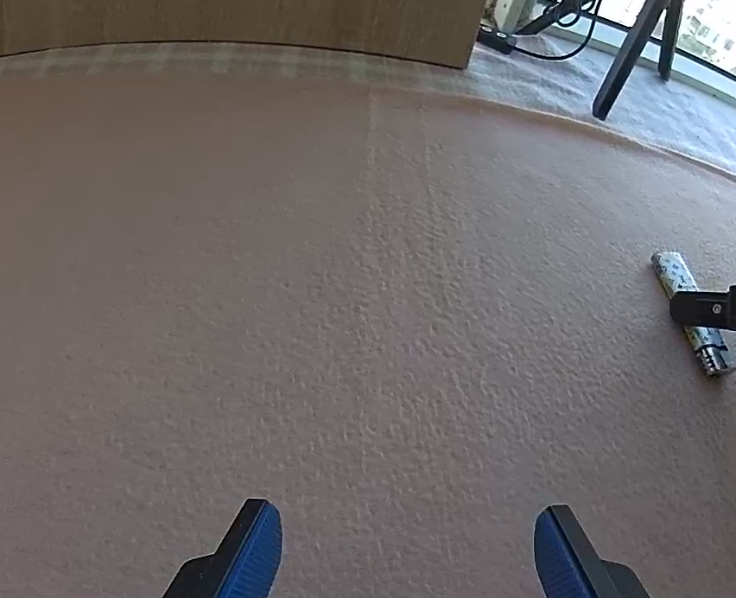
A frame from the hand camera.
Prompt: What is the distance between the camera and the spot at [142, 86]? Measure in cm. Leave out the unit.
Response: 33.6

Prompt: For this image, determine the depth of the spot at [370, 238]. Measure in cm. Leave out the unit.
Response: 27.4

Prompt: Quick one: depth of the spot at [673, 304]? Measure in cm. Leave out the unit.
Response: 27.7

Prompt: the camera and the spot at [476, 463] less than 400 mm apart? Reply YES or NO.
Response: YES

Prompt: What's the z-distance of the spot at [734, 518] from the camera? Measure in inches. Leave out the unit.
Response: 8.1

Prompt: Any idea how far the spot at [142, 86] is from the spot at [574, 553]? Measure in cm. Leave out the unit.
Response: 37.9

